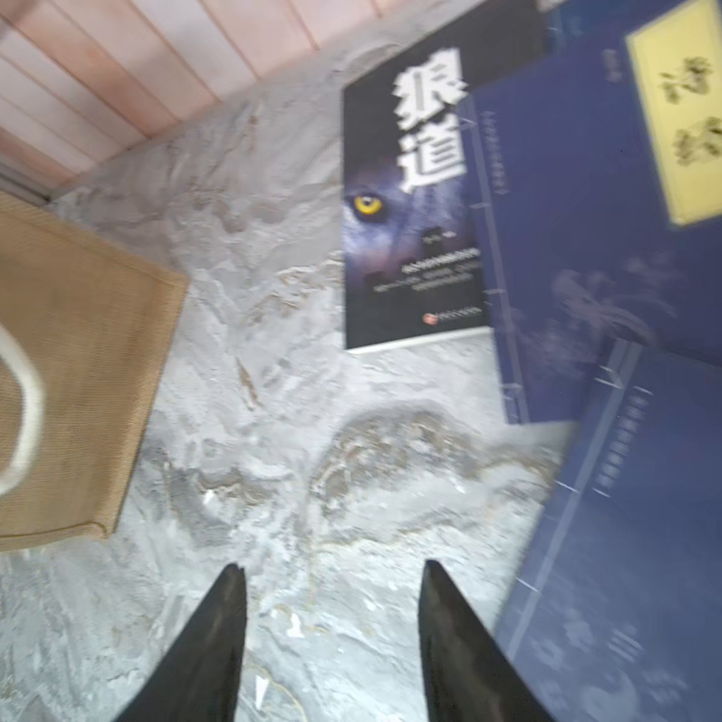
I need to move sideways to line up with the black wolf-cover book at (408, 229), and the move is 4.7cm to the right.
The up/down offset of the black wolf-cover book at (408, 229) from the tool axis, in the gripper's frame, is 3.6cm up.
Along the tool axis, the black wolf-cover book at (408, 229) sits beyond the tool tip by 22.3cm.
